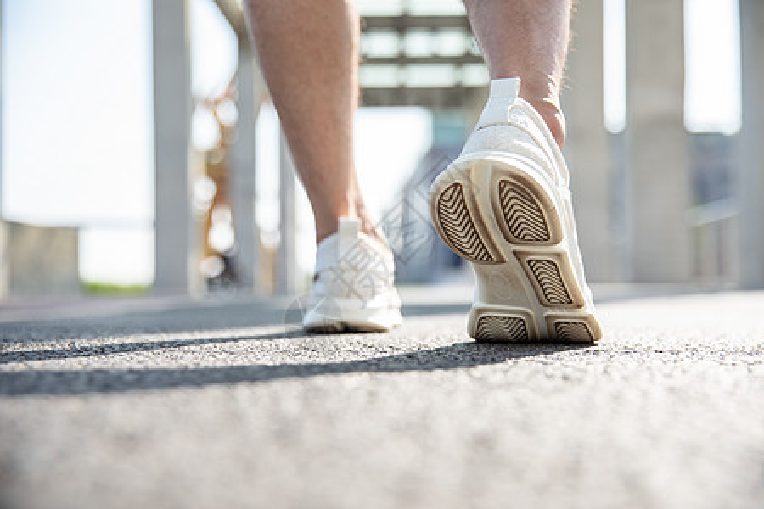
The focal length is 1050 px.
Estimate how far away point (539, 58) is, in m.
1.01
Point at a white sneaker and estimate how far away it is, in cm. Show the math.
Location: (515, 228)
Edge pixels: (491, 82), (539, 340)
Apparent span = sqrt((539 - 491)^2 + (340 - 82)^2) = 262 px
Actual span ≈ 24.0 cm
Distance = focal length * actual span / apparent span = 1050 * 24.0 / 262 = 96.2 cm
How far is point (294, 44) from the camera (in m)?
1.19
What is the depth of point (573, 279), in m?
0.96
